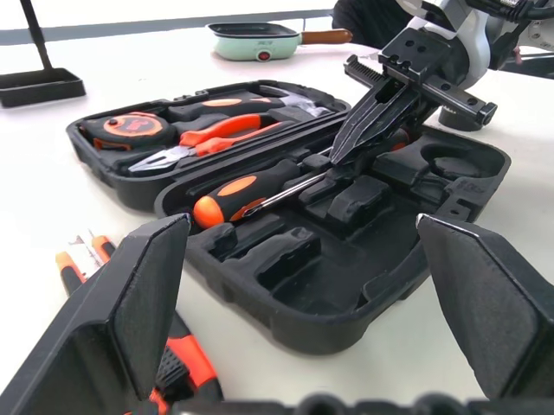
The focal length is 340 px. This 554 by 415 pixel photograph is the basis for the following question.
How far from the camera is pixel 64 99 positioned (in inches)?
17.25

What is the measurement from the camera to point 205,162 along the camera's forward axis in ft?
0.756

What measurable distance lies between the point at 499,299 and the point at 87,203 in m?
0.247

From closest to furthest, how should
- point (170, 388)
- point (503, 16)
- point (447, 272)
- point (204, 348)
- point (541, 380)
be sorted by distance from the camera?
1. point (541, 380)
2. point (447, 272)
3. point (170, 388)
4. point (204, 348)
5. point (503, 16)

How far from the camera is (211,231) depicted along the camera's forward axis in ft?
0.587

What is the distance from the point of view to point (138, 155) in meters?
0.250

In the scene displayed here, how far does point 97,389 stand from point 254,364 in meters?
0.087

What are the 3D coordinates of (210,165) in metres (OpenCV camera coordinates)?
(-0.046, -0.030, 0.233)

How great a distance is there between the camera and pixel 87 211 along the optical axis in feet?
0.750

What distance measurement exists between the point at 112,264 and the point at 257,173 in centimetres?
16.3

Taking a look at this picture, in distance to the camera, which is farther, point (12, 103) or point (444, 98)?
point (12, 103)

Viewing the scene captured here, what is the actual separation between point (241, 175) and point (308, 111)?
150 mm

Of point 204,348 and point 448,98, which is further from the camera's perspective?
point 448,98

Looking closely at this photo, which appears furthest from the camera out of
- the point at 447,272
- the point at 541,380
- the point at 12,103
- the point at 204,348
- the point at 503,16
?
the point at 12,103

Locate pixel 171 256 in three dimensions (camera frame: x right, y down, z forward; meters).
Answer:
(-0.028, 0.012, 0.088)

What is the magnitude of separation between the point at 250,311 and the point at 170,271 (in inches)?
2.85

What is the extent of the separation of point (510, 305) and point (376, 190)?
0.514ft

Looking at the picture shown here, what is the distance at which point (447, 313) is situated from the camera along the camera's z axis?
0.289 ft

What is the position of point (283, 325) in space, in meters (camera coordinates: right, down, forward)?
(0.002, 0.047, 0.136)

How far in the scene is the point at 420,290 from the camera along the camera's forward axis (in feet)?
0.576

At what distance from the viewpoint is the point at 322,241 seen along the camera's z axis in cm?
19.9

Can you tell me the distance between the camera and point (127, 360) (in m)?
0.064

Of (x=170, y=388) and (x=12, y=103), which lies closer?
(x=170, y=388)
